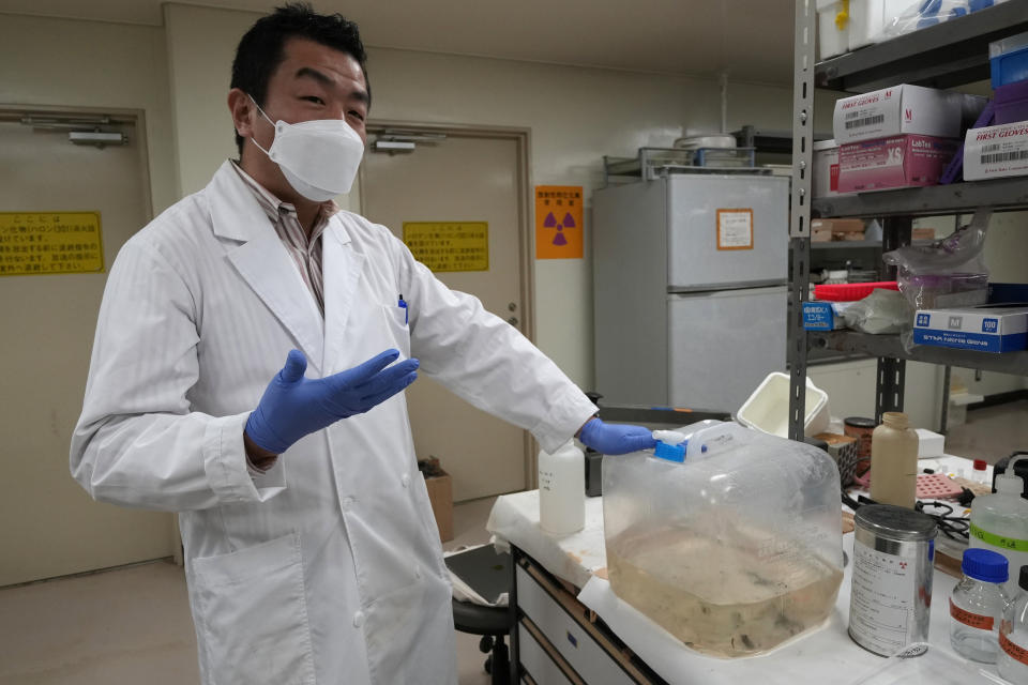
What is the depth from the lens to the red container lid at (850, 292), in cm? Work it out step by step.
Edges: (813, 294), (899, 290)
Real size across the line of sight ≈ 16.2 cm
Size in the image = sqrt((899 - 813)^2 + (294 - 290)^2) = 86 px
Focal length ≈ 630 px
Distance = focal length * real size / size in the image = 630 * 16.2 / 86 = 118.7 cm
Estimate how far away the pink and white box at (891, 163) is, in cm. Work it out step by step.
Edges: (838, 164), (955, 154)
Real size across the line of sight ≈ 19.1 cm
Size in the image = sqrt((955 - 838)^2 + (164 - 154)^2) = 117 px
Distance = focal length * real size / size in the image = 630 * 19.1 / 117 = 102.8 cm
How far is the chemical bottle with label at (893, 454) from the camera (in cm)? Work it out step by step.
Edges: (896, 412), (892, 505)
Real size across the line of sight ≈ 18.8 cm
Size in the image = sqrt((896 - 892)^2 + (505 - 412)^2) = 93 px
Distance = focal length * real size / size in the image = 630 * 18.8 / 93 = 127.4 cm
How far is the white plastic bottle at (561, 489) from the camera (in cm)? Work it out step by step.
Edges: (562, 446), (564, 538)
Real size across the line of sight ≈ 19.0 cm
Size in the image = sqrt((564 - 562)^2 + (538 - 446)^2) = 92 px
Distance = focal length * real size / size in the image = 630 * 19.0 / 92 = 130.1 cm
